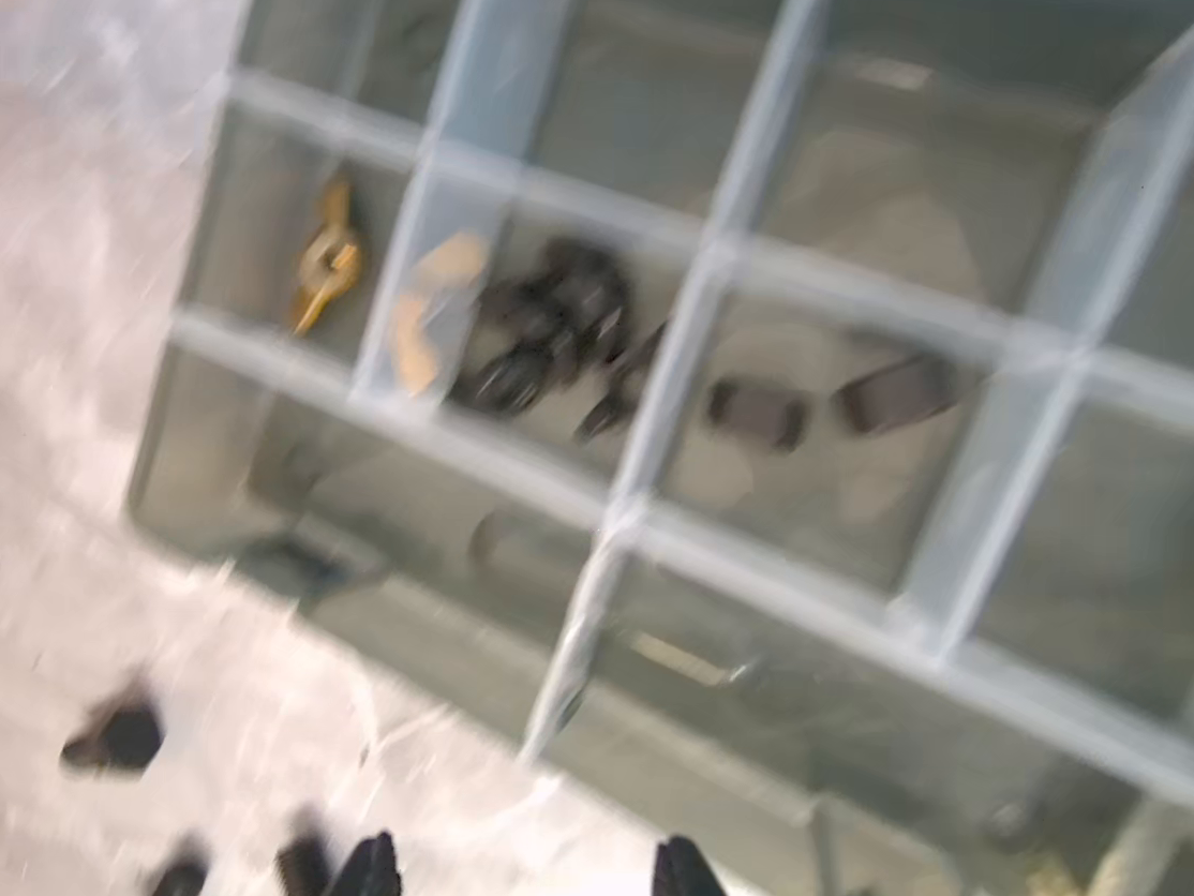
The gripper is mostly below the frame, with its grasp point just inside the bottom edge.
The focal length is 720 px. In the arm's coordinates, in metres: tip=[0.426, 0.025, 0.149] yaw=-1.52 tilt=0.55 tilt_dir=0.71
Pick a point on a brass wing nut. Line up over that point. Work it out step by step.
Brass wing nut: at (327, 262)
Where the gripper would land: (672, 624)
Gap right in the image ≈ -0.111 m
Gap up in the image ≈ 0.108 m
Image right, in the arm's axes = (cos(yaw), sin(yaw)) = (cos(-1.52), sin(-1.52)) = (0.051, -0.999)
Image up, in the arm's axes = (-sin(yaw), cos(yaw)) = (0.999, 0.051)
Move = gap right × image right + gap up × image up = -0.111 × (0.051, -0.999) + 0.108 × (0.999, 0.051) = (0.102, 0.116) m
Target = tip + move = (0.426, 0.025) + (0.102, 0.116) = (0.528, 0.141) m
Length of the move = √(0.102² + 0.116²) = 0.154 m
Lined up to begin with (within 0.02 m)? 0.154 ≥ 0.02, so no
